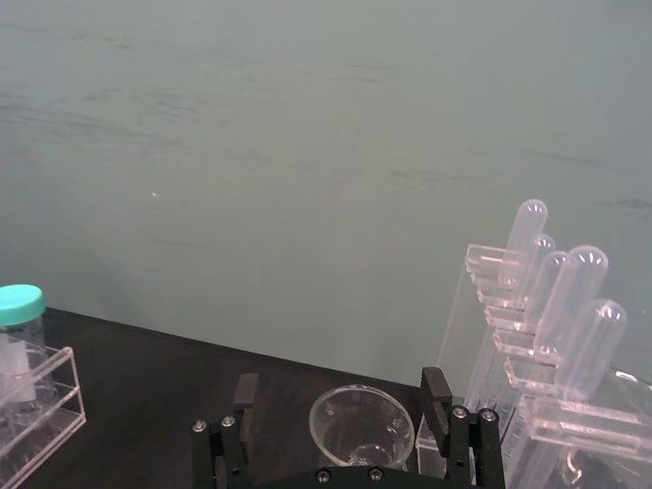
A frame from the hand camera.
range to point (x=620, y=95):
0.507 m
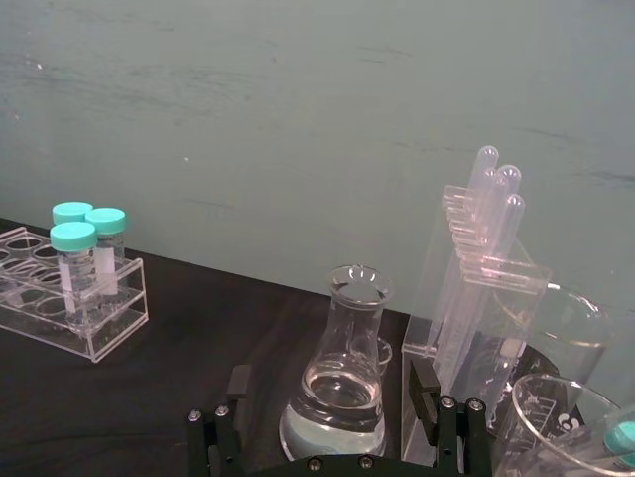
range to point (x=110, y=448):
0.287 m
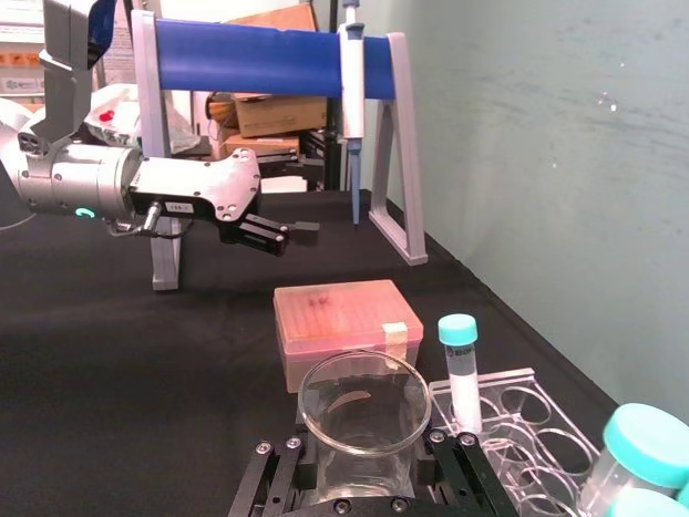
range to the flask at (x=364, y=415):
0.154 m
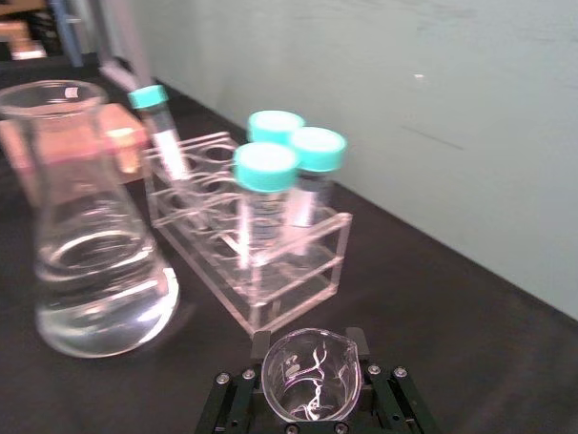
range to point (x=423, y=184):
0.664 m
